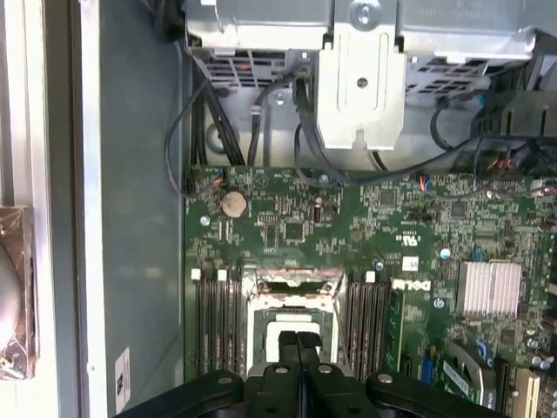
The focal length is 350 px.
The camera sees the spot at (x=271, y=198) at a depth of 0.280 metres.
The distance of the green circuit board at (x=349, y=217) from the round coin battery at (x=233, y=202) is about 0.094 metres.
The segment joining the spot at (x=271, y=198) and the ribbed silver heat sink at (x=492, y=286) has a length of 0.193 metres.
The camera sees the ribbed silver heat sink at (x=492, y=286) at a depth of 0.278 metres.
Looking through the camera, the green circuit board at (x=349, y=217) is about 0.282 metres away.
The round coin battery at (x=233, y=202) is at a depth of 0.274 metres.
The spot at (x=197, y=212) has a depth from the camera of 0.281 metres.
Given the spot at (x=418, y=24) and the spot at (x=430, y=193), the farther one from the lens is the spot at (x=430, y=193).
